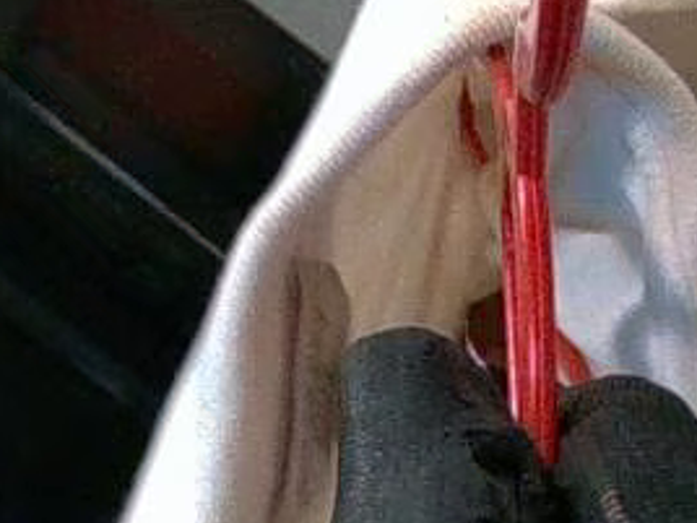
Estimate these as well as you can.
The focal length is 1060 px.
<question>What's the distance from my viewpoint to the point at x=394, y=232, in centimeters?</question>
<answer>Approximately 13.2 centimeters</answer>
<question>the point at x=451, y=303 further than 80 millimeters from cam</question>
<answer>Yes</answer>
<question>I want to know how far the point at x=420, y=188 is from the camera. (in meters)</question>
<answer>Approximately 0.133 meters</answer>
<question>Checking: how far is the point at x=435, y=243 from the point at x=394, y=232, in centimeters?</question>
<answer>Approximately 0.5 centimeters</answer>
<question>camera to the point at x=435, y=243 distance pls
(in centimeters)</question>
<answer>Approximately 13.3 centimeters</answer>
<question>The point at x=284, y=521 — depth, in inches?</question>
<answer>Approximately 4.9 inches</answer>
